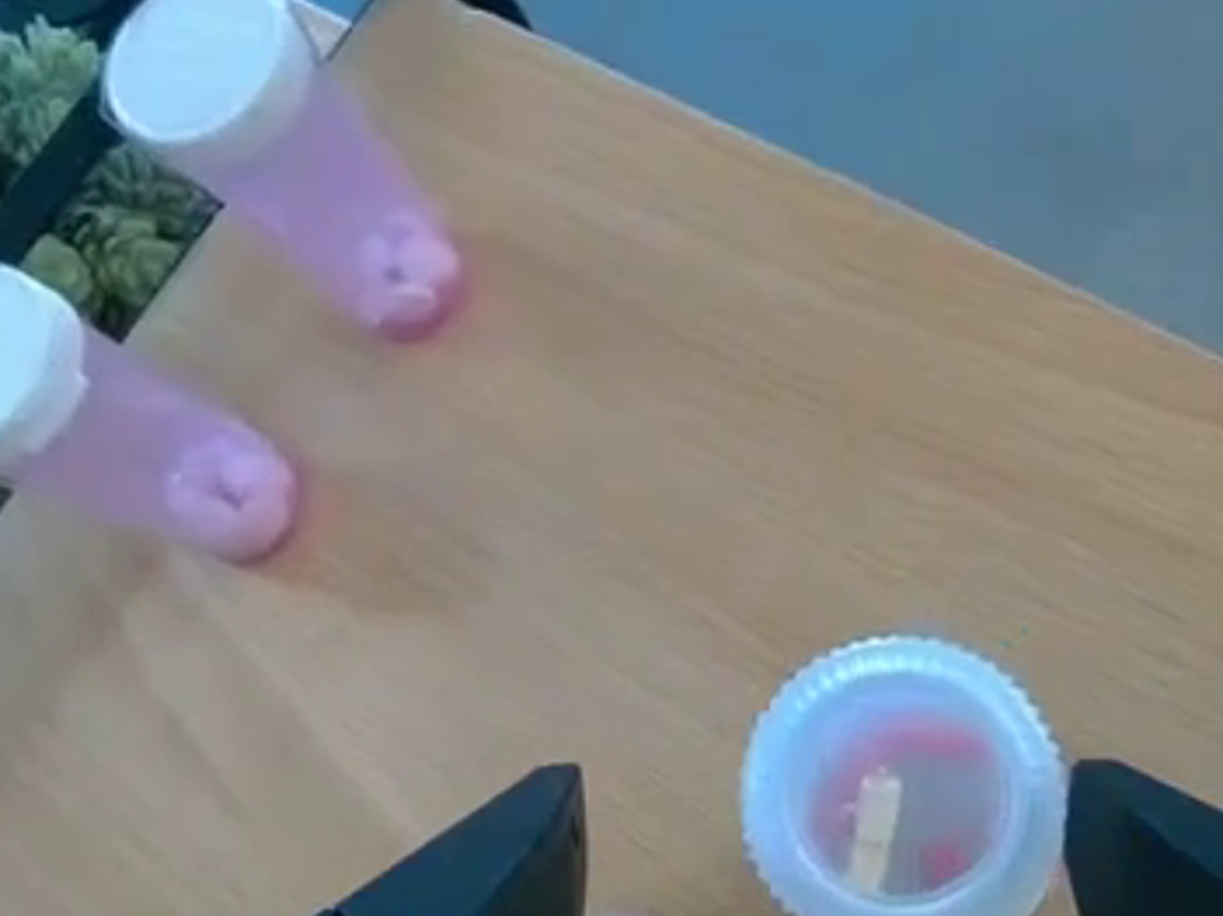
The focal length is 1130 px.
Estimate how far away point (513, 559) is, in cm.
18.9
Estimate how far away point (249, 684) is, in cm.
19.3
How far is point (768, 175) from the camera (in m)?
0.195
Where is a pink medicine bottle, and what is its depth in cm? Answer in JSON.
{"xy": [22, 398], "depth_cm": 14.2}
